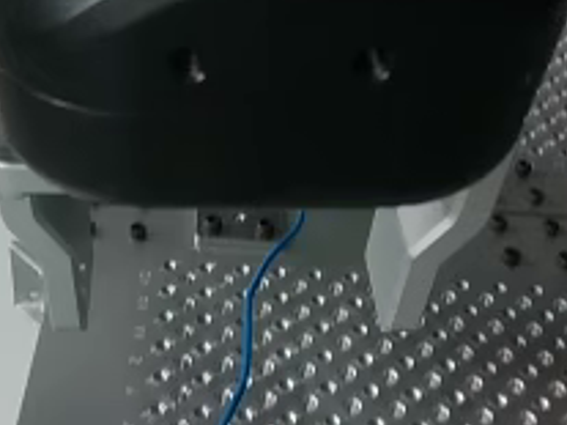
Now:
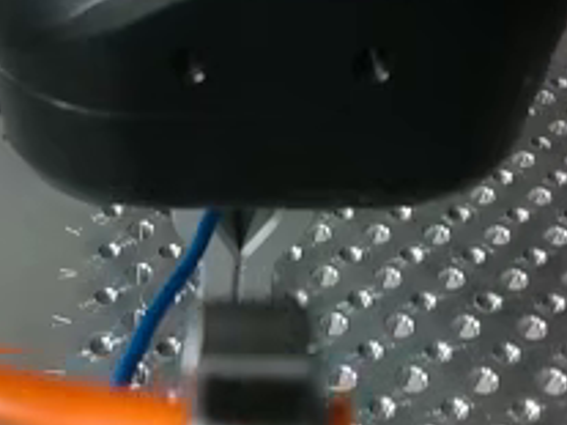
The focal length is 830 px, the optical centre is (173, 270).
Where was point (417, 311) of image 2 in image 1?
out of view
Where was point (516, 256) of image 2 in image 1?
out of view
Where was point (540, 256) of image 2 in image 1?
out of view
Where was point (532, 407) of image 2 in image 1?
out of view
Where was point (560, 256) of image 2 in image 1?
out of view
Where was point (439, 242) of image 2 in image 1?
out of view
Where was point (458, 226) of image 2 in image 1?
out of view
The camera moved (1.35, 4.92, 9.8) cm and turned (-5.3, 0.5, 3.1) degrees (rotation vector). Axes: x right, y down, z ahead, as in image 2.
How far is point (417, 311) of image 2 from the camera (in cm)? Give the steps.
In image 1: out of view, so can't triangulate
Depth by eye ≈ 25.9 cm
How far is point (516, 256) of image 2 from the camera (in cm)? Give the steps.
In image 1: out of view, so can't triangulate
Depth by eye ≈ 27.6 cm
